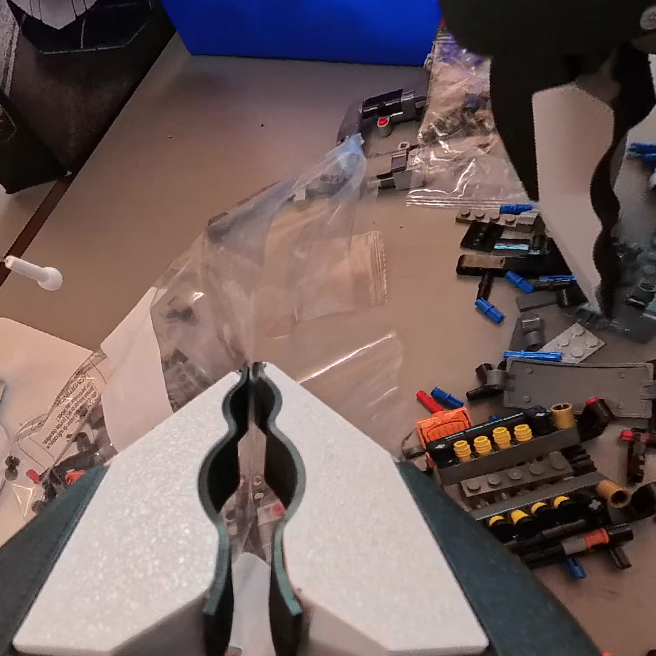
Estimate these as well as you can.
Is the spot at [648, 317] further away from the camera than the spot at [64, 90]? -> nope
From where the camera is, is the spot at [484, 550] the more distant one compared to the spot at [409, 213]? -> nope
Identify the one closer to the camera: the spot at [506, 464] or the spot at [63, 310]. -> the spot at [506, 464]
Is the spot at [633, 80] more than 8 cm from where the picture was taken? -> yep
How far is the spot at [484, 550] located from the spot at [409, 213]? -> 26.8 cm
